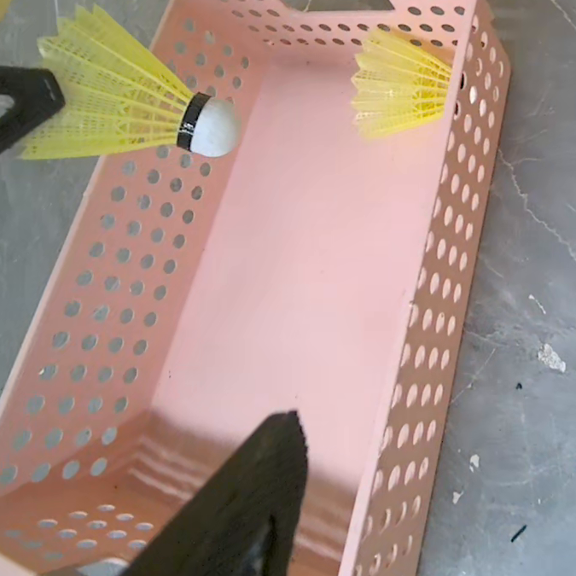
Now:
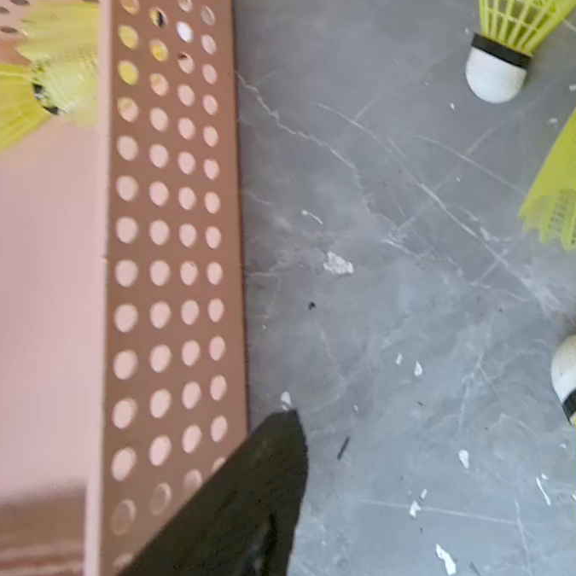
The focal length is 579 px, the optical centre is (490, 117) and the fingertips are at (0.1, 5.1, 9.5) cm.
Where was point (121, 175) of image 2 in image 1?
[430, 230]
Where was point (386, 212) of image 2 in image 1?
out of view
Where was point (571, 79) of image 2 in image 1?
out of view
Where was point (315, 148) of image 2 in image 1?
[554, 243]
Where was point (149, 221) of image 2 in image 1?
[432, 272]
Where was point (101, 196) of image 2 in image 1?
[413, 245]
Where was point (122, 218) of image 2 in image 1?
[422, 268]
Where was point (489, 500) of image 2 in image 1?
out of view
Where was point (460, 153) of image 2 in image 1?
out of view
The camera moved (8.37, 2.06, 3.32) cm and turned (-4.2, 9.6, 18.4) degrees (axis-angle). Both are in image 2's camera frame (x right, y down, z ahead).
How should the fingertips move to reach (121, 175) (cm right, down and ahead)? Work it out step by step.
Match in image 1: (430, 230)
Lens distortion: small
Corrected for the turn = (430, 230) rotated by (4.2, -9.6, -18.4) degrees = (365, 218)
Disparity in x = 365 − 121 = 244 px
Pixels from centre = 365 − 490 = -125 px
Depth = (focal length × move right − pixels from centre × move ahead) / disparity = (579 × 8.37 − (-125) × 3.32) / 244 = (4846.23 − (-415)) / 244 = 5261.23 / 244 = 21.6 cm
Right of the camera ≈ -13.9 cm
Down from the camera ≈ 2.0 cm
Offset = (right, down, depth) − fingertips = (-13.9, 2.0, 21.6) − (0.1, 5.1, 9.5) = (-14.0, -3.1, 12.1) cm
Between the fingers? no
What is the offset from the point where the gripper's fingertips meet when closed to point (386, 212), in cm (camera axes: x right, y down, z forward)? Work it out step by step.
Match in image 1: out of view, so can't triangulate
Depth ≈ 26.8 cm
Right of the camera ≈ -4.8 cm
Down from the camera ≈ 4.1 cm
Offset = (right, down, depth) − fingertips = (-4.8, 4.1, 26.8) − (0.1, 5.1, 9.5) = (-4.9, -1.0, 17.3) cm
Between the fingers? no
